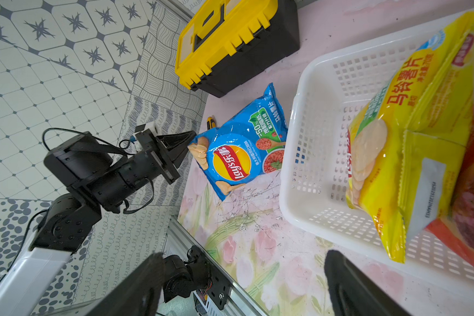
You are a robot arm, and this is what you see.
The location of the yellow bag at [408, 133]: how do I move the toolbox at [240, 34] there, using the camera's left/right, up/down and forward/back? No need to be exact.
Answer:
right by 0.13 m, down by 0.24 m and back by 0.27 m
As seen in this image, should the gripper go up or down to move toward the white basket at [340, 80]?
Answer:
up
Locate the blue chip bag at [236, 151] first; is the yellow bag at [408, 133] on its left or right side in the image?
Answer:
right
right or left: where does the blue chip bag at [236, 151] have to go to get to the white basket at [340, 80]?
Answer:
right
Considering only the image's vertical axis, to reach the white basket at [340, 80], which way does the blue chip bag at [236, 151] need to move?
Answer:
up
